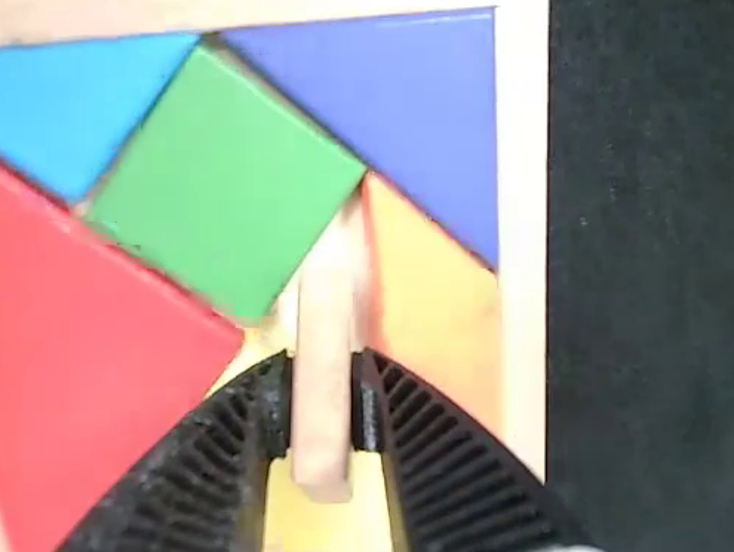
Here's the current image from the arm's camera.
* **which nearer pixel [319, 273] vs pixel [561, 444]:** pixel [319, 273]
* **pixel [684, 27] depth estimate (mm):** 141
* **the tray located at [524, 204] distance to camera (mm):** 136
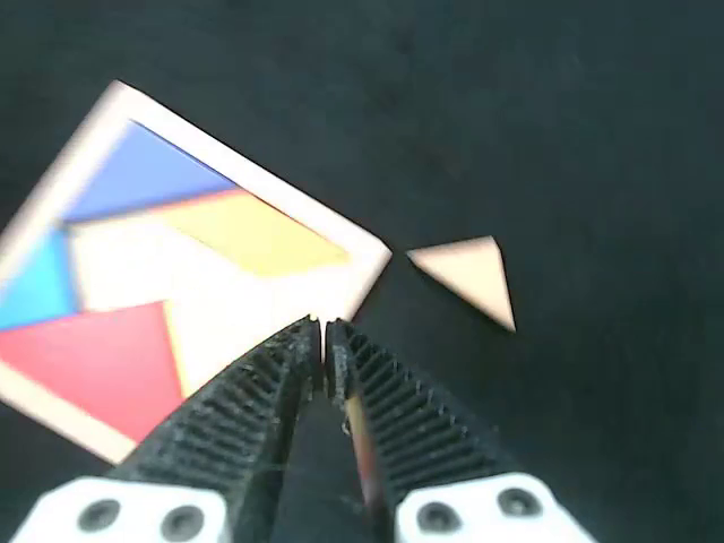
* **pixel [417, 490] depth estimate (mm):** 81
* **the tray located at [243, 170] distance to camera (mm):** 199
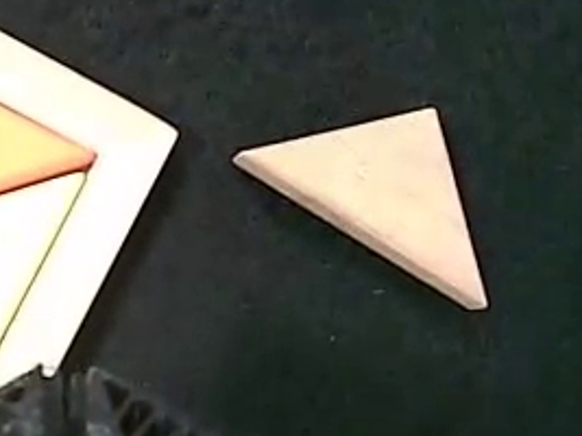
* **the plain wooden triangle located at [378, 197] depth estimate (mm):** 172
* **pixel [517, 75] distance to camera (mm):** 187
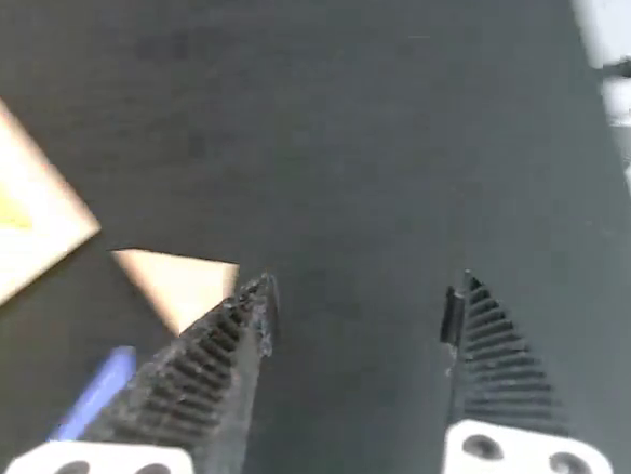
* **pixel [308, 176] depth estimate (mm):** 197
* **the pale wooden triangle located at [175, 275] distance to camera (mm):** 162
